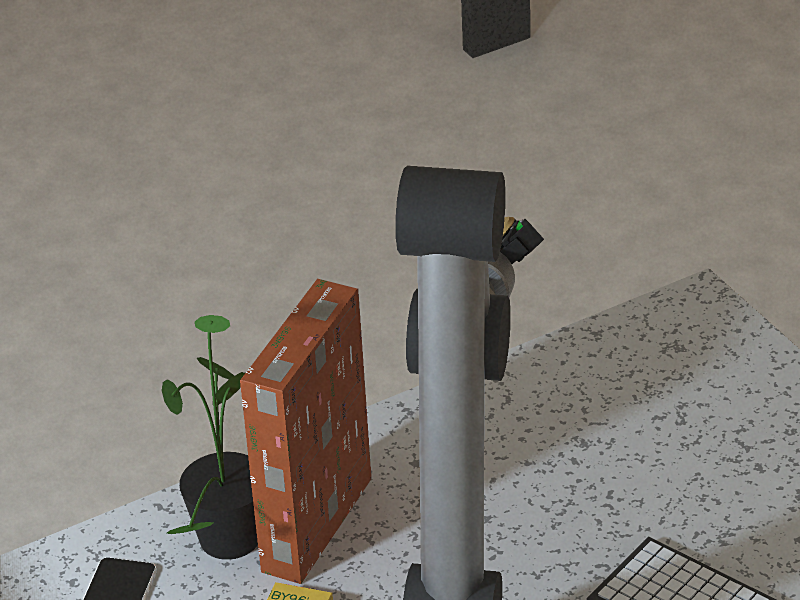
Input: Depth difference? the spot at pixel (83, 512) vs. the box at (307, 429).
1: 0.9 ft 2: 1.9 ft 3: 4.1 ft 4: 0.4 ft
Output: 3
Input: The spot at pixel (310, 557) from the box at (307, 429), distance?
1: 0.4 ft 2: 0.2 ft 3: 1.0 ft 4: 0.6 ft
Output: 4
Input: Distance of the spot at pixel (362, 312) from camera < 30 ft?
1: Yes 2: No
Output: 1
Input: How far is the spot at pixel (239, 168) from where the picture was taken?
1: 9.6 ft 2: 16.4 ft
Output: 2
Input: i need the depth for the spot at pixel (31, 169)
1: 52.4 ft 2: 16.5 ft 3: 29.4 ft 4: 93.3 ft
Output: 2
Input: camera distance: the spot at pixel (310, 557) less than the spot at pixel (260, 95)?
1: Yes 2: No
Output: 1
